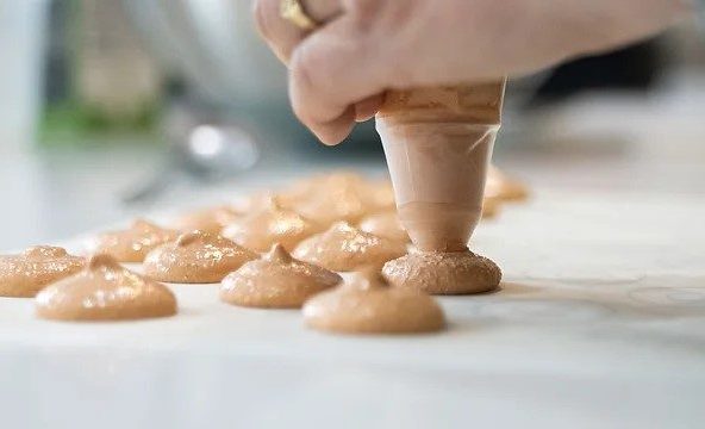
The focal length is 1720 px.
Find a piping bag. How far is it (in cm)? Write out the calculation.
Location: (441, 159)
Edges: (432, 250), (448, 86)
Span in pixels = sqrt((448 - 432)**2 + (250 - 86)**2) = 165 px
Actual span ~ 4.9 cm
Depth = focal length * actual span / span in pixels = 1720 * 4.9 / 165 = 51.1 cm
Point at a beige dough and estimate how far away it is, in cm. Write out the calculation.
Location: (105, 294)
Edges: (35, 298), (173, 294)
Span in pixels = sqrt((173 - 35)**2 + (298 - 294)**2) = 138 px
Actual span ~ 3.7 cm
Depth = focal length * actual span / span in pixels = 1720 * 3.7 / 138 = 46.1 cm
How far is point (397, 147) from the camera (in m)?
0.511
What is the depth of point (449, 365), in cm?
41.1
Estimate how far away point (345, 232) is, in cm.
57.1
